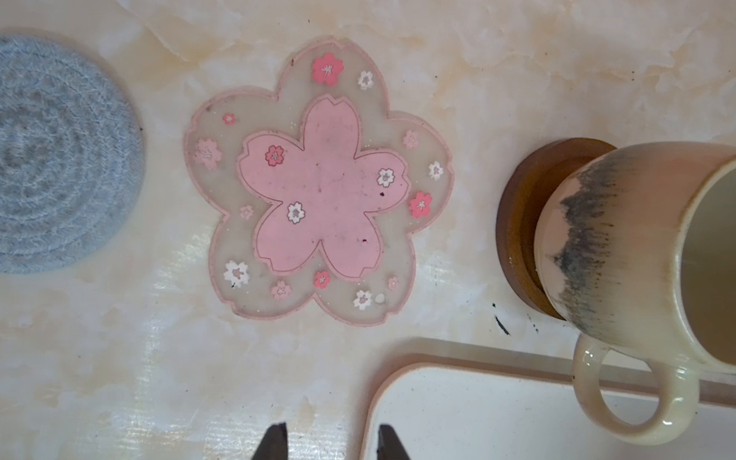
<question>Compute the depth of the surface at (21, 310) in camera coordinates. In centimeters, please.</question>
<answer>It's about 17.3 cm away.</answer>
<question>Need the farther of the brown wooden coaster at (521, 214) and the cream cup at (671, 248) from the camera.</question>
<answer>the brown wooden coaster</answer>
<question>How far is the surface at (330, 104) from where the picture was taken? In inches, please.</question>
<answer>8.3 in or so.</answer>
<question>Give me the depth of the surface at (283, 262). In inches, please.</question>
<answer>It's about 8.2 in away.</answer>
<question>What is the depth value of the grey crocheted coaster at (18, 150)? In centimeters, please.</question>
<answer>Approximately 16.4 cm.</answer>
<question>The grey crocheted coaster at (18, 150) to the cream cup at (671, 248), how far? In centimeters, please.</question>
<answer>Somewhere around 29.0 cm.</answer>
